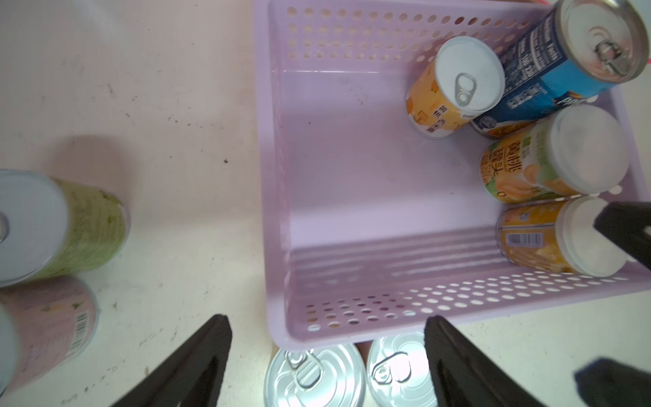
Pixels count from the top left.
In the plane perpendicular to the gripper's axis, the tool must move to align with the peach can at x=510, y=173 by 0.19 meters to the right and 0.00 meters up.
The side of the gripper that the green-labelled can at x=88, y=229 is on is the left.
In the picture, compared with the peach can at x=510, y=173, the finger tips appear lower.
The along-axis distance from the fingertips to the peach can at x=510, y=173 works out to 0.16 meters.
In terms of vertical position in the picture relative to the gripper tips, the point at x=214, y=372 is further down.
